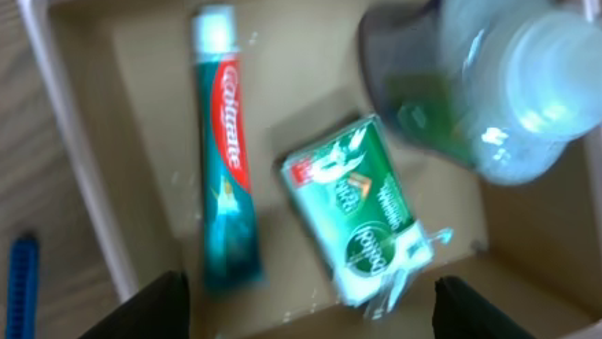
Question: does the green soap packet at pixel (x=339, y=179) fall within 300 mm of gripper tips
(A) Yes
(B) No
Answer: (A) Yes

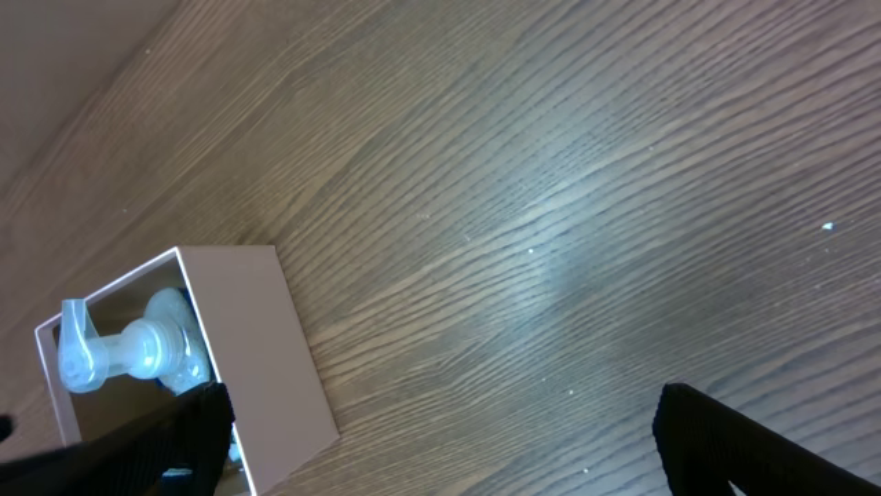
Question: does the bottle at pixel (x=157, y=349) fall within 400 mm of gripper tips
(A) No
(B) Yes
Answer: (B) Yes

